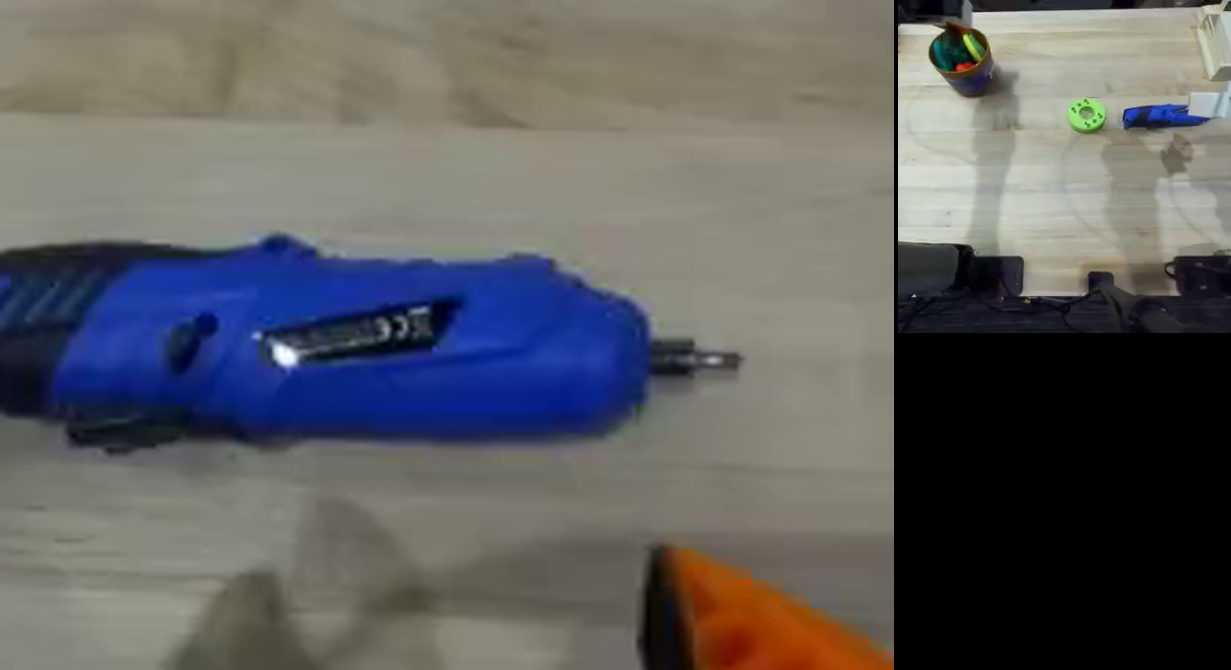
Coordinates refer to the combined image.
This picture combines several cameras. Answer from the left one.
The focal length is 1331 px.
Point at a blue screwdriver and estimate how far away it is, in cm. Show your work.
Pixel: (259, 347)
Endpoints: (295, 242), (298, 438)
Apparent size = sqrt((298 - 295)^2 + (438 - 242)^2) = 196 px
Actual size ≈ 5.1 cm
Distance = focal length * actual size / apparent size = 1331 * 5.1 / 196 = 34.6 cm
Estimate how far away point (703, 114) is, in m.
0.368
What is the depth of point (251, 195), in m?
0.378
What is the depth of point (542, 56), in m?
0.374
